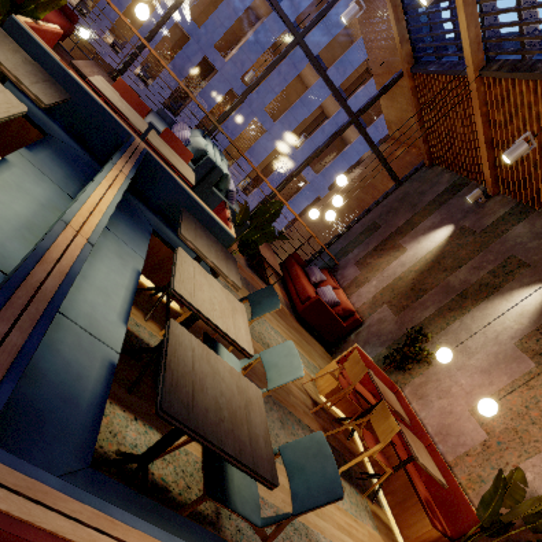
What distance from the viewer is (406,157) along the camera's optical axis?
39.8 feet

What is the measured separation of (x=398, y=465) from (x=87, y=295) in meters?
4.02

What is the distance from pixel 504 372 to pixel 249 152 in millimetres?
23424

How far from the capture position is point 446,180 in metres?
10.0

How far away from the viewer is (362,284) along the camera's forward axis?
9394 millimetres

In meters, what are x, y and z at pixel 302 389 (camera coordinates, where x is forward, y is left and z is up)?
(5.53, -0.40, -1.55)

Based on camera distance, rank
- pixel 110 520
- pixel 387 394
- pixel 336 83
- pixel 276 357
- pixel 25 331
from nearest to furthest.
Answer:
pixel 110 520 < pixel 25 331 < pixel 276 357 < pixel 387 394 < pixel 336 83

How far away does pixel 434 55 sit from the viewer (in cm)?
911

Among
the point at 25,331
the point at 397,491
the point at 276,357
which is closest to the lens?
the point at 25,331

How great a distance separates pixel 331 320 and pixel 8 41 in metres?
6.45

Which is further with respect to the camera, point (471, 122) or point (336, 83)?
point (336, 83)

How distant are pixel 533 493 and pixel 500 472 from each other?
0.73 metres

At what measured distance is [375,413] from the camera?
179 inches

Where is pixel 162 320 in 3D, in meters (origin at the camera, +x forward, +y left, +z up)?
(3.75, 0.94, -0.45)

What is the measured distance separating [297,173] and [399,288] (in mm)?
3928

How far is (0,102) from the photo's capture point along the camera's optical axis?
2.24 metres

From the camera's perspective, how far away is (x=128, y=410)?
2.52m

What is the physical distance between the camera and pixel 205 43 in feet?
81.4

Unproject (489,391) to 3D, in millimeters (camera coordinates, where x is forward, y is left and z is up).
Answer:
(5680, -2861, -1612)

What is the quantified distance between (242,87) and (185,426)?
26498 mm

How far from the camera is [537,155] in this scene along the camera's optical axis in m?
7.01

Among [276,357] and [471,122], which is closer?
[276,357]

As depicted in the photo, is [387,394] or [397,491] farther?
[387,394]
